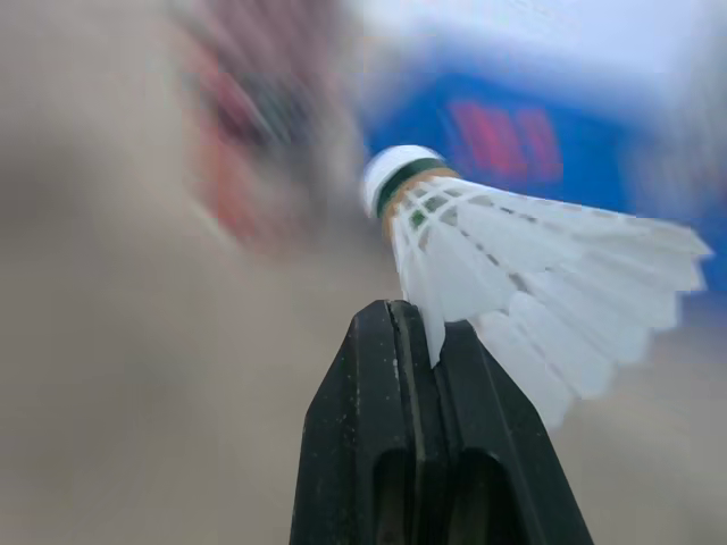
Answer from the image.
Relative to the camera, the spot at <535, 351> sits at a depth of 10.5 cm.
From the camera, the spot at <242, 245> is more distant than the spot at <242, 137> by 4.6 cm.
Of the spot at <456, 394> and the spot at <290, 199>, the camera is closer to the spot at <456, 394>.
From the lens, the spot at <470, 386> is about 6.4 cm away.
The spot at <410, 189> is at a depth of 9.8 cm.
